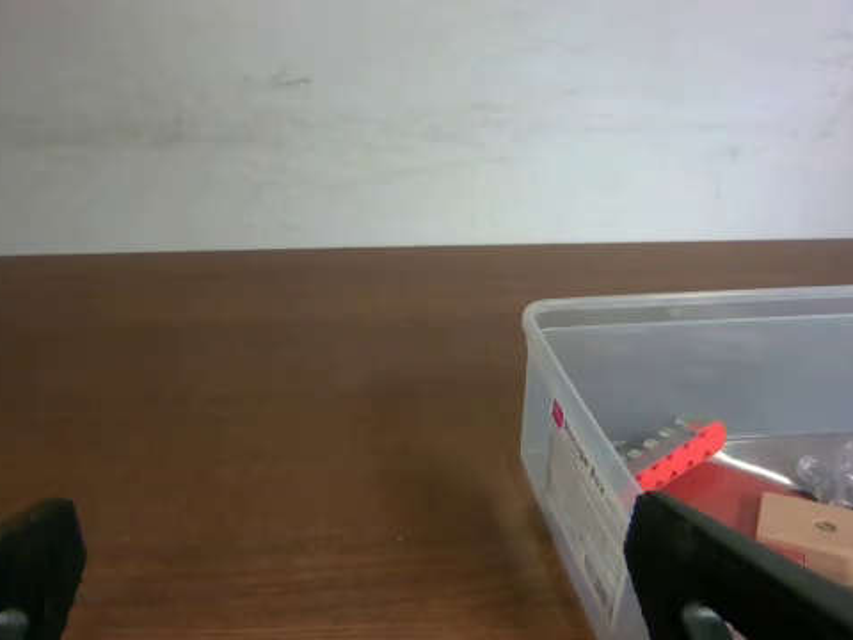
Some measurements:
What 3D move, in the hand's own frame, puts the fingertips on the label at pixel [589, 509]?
Right 9.5 cm / down 10.0 cm / forward 10.7 cm
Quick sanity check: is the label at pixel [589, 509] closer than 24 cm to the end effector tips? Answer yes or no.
Yes
